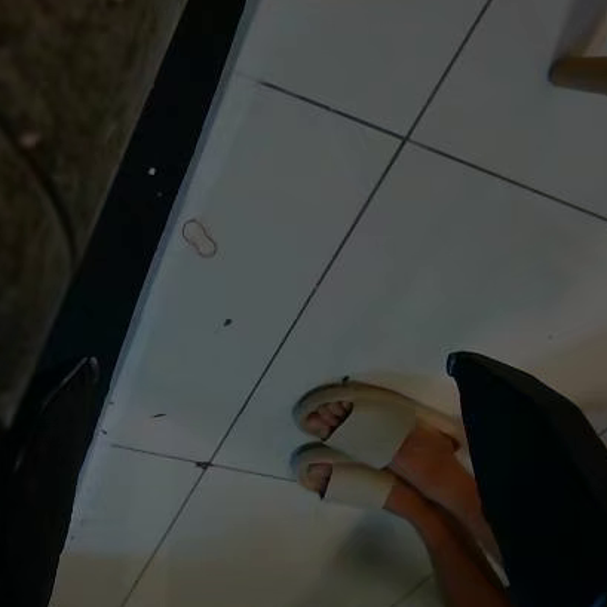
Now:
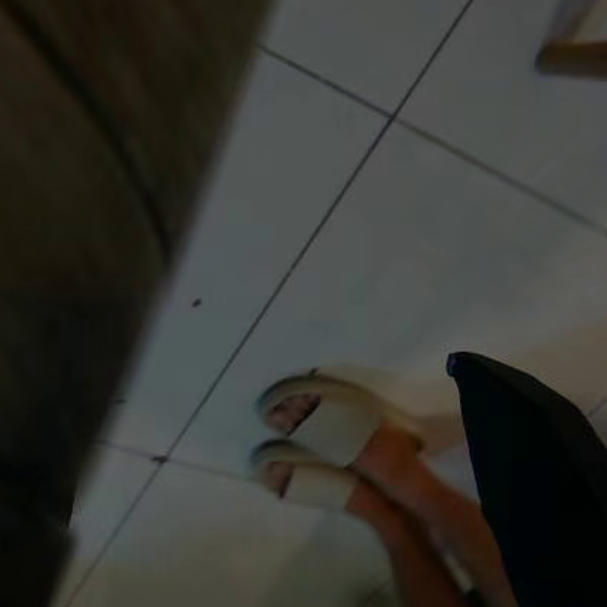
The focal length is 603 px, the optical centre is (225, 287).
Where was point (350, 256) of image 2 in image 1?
[374, 270]
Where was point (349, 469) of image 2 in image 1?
[386, 470]
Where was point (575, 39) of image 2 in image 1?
[585, 53]
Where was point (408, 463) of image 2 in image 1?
[445, 463]
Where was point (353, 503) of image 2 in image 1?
[392, 503]
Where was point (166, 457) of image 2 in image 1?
[210, 463]
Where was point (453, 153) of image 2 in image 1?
[469, 168]
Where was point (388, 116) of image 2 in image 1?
[401, 138]
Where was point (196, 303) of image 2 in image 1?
[227, 323]
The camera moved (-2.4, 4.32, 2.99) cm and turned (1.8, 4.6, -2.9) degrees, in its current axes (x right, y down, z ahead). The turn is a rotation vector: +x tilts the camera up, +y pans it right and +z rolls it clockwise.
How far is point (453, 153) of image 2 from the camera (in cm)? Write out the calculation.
Match in image 1: (469, 168)
Lens distortion: small
Corrected for the turn = (469, 168) rotated by (-1.8, -4.6, 2.9) degrees = (418, 202)
Shift in y = 202 - 153 = 49 px
Pixels from centre = 202 - 287 = -85 px
Depth = (focal length · move down - pixels from centre · move ahead) / shift = (603 · 4.32 - (-85) · 2.99) / 49 = (2604.96 - (-254.15)) / 49 = 2859.11 / 49 = 58.3 cm
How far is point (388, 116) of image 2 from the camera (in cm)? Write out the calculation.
Match in image 1: (401, 138)
Lens distortion: small
Corrected for the turn = (401, 138) rotated by (-1.8, -4.6, 2.9) degrees = (355, 168)
Shift in y = 168 - 116 = 52 px
Pixels from centre = 168 - 287 = -119 px
Depth = (focal length · move down - pixels from centre · move ahead) / shift = (603 · 4.32 - (-119) · 2.99) / 52 = (2604.96 - (-355.81)) / 52 = 2960.77 / 52 = 56.9 cm
